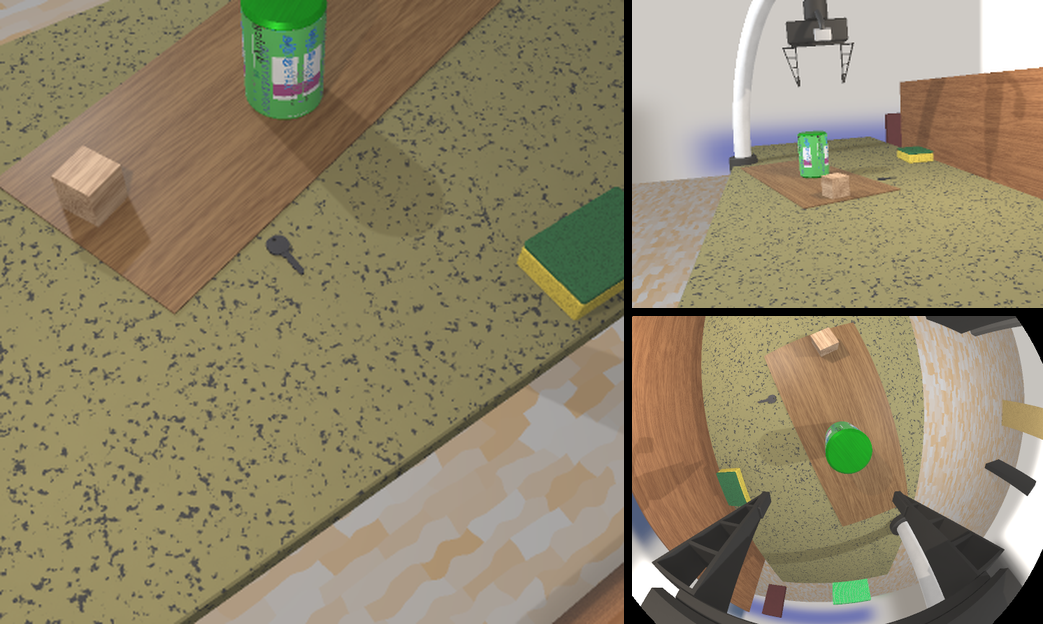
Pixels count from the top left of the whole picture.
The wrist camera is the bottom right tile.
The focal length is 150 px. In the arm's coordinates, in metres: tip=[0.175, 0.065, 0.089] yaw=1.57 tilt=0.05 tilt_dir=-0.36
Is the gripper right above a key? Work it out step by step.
Key: pixel (769, 399)
Going straight down, the gripper lands at: (829, 453)
Error right in the image ~ -0.131 m
Error up in the image ~ 0.089 m
Image right, in the arm's axes = (cos(yaw), sin(yaw)) = (cos(1.57), sin(1.57)) = (0.001, 1.000)
Image up, in the arm's axes = (-sin(yaw), cos(yaw)) = (-1.000, 0.001)
Move = error right * image right + error up * image up = -0.131 * (0.001, 1.000) + 0.089 * (-1.000, 0.001) = (-0.089, -0.131) m
New position = tip + move = (0.175, 0.065) + (-0.089, -0.131) = (0.086, -0.066) m
Distance to move = sqrt((-0.089)**2 + (-0.131)**2) = 0.158 m
Lined up (within 0.02 m)? 0.158 >= 0.02, so no
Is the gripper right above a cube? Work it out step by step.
Cube: pixel (824, 342)
Going straight down, the gripper lands at: (829, 453)
Error right in the image ~ -0.010 m
Error up in the image ~ 0.199 m
Image right, in the arm's axes = (cos(yaw), sin(yaw)) = (cos(1.57), sin(1.57)) = (0.001, 1.000)
Image up, in the arm's axes = (-sin(yaw), cos(yaw)) = (-1.000, 0.001)
Move = error right * image right + error up * image up = -0.010 * (0.001, 1.000) + 0.199 * (-1.000, 0.001) = (-0.199, -0.010) m
New position = tip + move = (0.175, 0.065) + (-0.199, -0.010) = (-0.024, 0.055) m
Distance to move = sqrt((-0.199)**2 + (-0.010)**2) = 0.199 m
Lined up (within 0.02 m)? 0.199 >= 0.02, so no
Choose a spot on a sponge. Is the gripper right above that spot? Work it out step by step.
Sponge: pixel (733, 486)
Going straight down, the gripper lands at: (829, 453)
Error right in the image ~ -0.250 m
Error up in the image ~ -0.123 m
Image right, in the arm's axes = (cos(yaw), sin(yaw)) = (cos(1.57), sin(1.57)) = (0.001, 1.000)
Image up, in the arm's axes = (-sin(yaw), cos(yaw)) = (-1.000, 0.001)
Move = error right * image right + error up * image up = -0.250 * (0.001, 1.000) + (-0.123) * (-1.000, 0.001) = (0.123, -0.250) m
New position = tip + move = (0.175, 0.065) + (0.123, -0.250) = (0.298, -0.185) m
Distance to move = sqrt(0.123**2 + (-0.250)**2) = 0.279 m
Lined up (within 0.02 m)? 0.279 >= 0.02, so no
